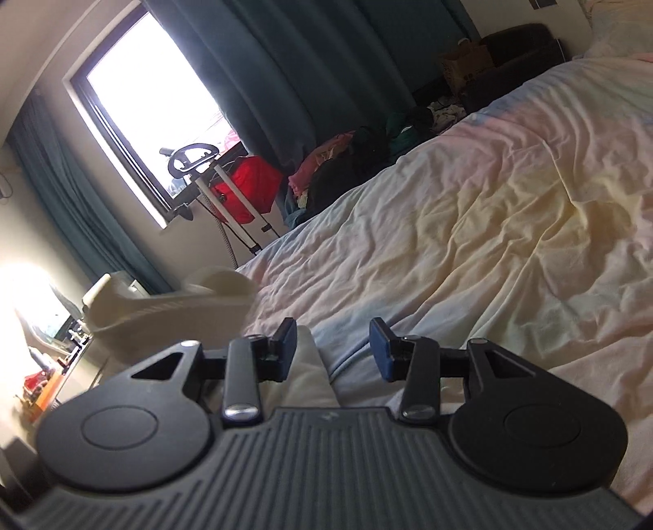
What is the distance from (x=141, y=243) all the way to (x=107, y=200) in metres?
0.408

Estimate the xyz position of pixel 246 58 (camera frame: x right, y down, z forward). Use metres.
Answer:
(-0.463, -1.042, 1.334)

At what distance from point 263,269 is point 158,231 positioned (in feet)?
4.844

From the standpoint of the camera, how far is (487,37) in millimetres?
1189

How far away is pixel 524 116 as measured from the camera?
500 millimetres

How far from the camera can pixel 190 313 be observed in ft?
0.591

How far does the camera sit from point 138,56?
1.363 meters

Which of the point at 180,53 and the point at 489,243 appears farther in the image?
the point at 180,53

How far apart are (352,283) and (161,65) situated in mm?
1912

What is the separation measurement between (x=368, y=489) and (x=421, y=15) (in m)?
1.962

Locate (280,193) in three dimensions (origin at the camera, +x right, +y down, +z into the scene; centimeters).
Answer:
(-26.9, -31.1, 154.3)

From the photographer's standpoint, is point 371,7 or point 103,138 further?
point 103,138

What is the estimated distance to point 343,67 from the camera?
1.427 m

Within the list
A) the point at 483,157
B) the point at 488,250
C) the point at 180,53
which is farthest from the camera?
the point at 180,53

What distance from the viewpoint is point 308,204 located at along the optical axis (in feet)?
4.179

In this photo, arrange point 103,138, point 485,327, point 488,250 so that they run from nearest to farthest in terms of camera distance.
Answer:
1. point 485,327
2. point 488,250
3. point 103,138

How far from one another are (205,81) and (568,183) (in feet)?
5.534

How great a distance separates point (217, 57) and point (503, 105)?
1.437 m

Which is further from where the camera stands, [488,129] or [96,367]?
[96,367]

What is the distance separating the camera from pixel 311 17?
1279 millimetres

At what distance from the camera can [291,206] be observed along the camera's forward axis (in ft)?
5.084

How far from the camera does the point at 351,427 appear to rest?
0.053m

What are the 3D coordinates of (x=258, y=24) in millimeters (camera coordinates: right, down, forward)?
(-402, -1236, 1264)
